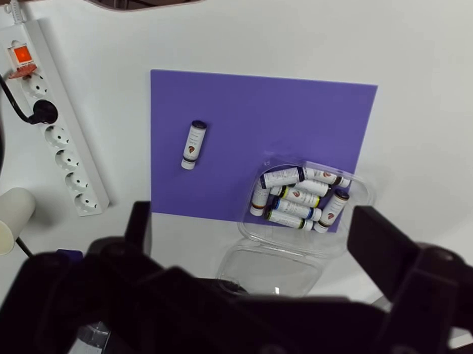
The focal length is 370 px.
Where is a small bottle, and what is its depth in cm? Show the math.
Position in the image: (194, 146)
Edge pixels: (187, 169), (200, 121)
Apparent span = √((200 − 187)² + (169 − 121)²) = 50 px
Physical span ≈ 8.3 cm
Depth = focal length × physical span ÷ apparent span = 370 × 8.3 ÷ 50 = 61.4 cm
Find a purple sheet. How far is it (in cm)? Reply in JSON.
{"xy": [222, 107], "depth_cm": 56.4}
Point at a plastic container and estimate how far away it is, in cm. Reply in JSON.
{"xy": [367, 190], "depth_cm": 59.7}
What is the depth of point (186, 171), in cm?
62.7
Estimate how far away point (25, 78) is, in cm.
55.6
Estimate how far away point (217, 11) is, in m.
0.504
